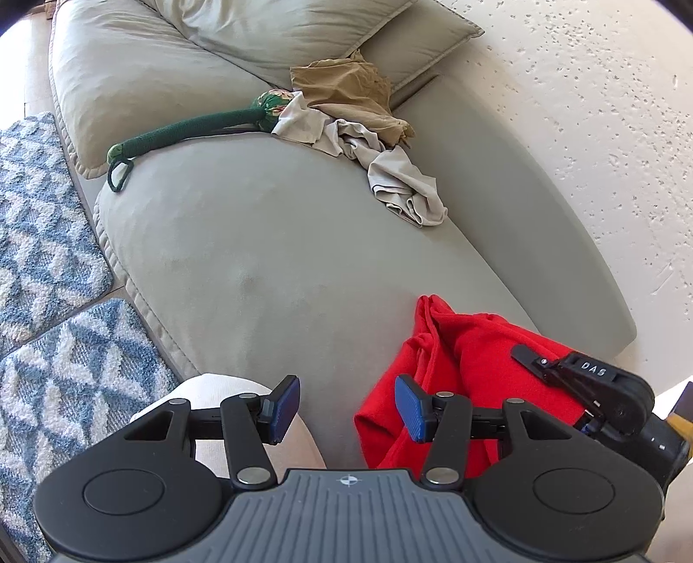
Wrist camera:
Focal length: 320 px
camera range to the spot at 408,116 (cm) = 68.1
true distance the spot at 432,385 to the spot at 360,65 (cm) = 63.0
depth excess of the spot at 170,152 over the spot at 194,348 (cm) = 5.8
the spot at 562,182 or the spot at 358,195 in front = spot at 358,195
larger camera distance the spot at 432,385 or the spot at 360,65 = spot at 360,65
